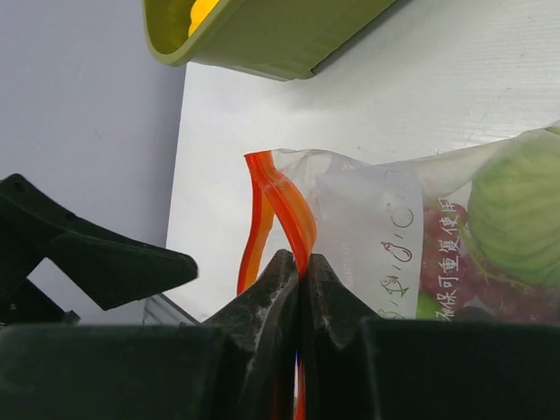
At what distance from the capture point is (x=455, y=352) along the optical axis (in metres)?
0.031

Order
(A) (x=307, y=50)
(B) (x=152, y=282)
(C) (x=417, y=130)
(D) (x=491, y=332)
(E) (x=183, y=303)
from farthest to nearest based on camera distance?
(E) (x=183, y=303) > (A) (x=307, y=50) > (C) (x=417, y=130) > (B) (x=152, y=282) > (D) (x=491, y=332)

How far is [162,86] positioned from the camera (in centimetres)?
69.3

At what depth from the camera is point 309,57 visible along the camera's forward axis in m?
0.403

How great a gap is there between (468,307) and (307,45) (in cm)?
27.9

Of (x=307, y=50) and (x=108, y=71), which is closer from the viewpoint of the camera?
(x=307, y=50)

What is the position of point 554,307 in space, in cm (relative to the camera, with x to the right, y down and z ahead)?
(17.6, 6.3, 23.6)

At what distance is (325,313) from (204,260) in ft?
1.835

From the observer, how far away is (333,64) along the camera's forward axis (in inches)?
17.08

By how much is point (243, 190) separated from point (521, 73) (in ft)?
1.203

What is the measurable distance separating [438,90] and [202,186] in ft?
1.326

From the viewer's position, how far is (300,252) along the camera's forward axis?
0.404 ft

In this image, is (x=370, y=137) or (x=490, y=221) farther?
(x=370, y=137)

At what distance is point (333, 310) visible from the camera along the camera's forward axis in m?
0.087

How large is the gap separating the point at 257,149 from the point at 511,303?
14.56 inches

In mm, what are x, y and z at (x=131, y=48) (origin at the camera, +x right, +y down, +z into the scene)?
(-242, -265, 651)

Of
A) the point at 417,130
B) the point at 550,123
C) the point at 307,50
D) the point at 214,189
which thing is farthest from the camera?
the point at 214,189

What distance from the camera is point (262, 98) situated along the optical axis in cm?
52.8

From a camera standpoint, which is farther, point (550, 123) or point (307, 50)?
point (307, 50)

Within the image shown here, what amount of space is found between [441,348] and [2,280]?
24.8 centimetres

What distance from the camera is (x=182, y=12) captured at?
0.436m

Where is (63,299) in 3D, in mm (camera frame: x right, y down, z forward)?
(-359, 149, 672)

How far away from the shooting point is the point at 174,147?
73.0cm
